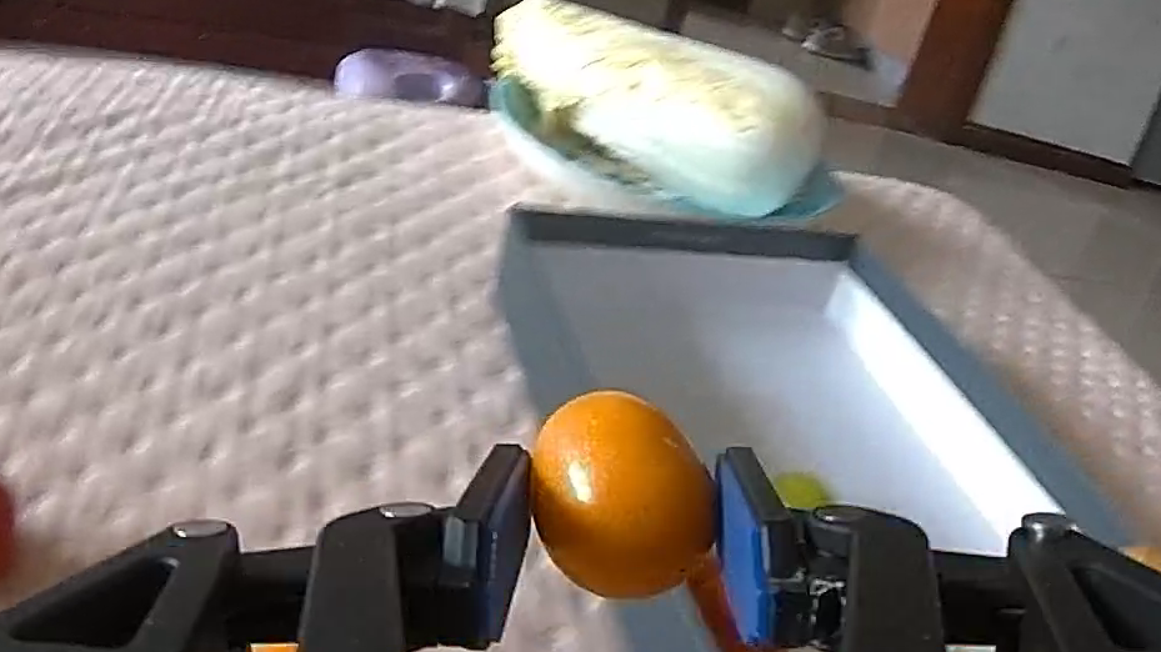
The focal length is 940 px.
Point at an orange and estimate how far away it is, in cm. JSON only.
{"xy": [622, 502], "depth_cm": 13.8}
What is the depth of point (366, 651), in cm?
7.3
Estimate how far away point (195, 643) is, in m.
0.07
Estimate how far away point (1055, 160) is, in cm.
290.5
